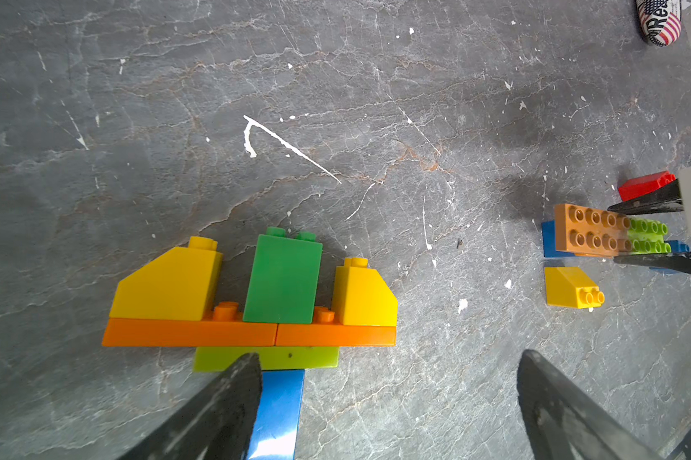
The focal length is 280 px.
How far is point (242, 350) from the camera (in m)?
0.125
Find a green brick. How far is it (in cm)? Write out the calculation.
Location: (282, 289)
Edge pixels: (251, 273), (317, 282)
Span in the image = sqrt((317 - 251)^2 + (282 - 273)^2) = 67 px
Physical span ≈ 3.1 cm
Depth = focal length * physical span / span in the image = 280 * 3.1 / 67 = 13.0 cm
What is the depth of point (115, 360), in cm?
13.0
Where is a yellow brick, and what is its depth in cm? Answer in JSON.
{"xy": [170, 289], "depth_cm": 11.7}
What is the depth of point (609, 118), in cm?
34.9
